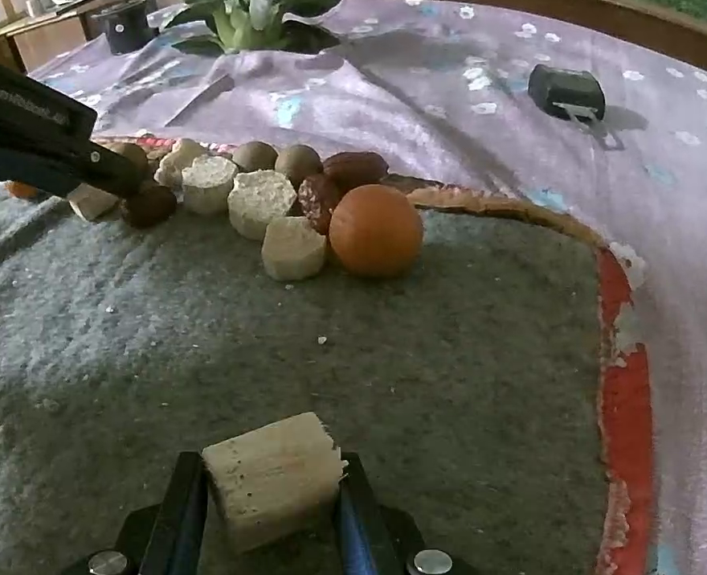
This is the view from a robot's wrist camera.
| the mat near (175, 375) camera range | 161 millimeters |
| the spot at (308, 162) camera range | 220 millimeters |
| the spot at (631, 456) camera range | 131 millimeters |
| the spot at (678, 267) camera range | 202 millimeters |
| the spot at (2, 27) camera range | 1432 millimeters |
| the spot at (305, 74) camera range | 372 millimeters |
